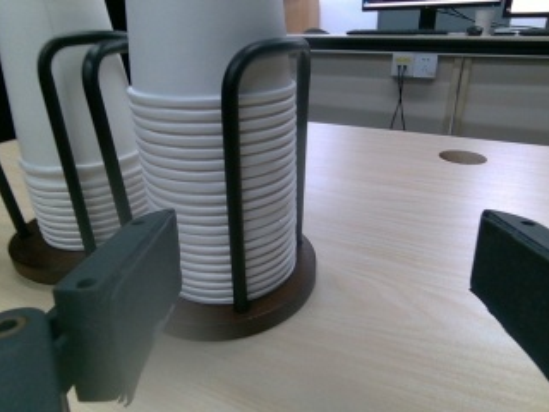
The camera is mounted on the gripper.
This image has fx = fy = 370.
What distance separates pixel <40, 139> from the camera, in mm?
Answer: 208 millimetres
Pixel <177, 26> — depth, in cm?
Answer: 13.4 centimetres
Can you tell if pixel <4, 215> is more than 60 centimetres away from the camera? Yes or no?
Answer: no
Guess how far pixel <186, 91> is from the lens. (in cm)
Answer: 14.1 centimetres
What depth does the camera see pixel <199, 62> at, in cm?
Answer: 13.8 centimetres
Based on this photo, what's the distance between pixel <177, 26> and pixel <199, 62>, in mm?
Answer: 14 millimetres
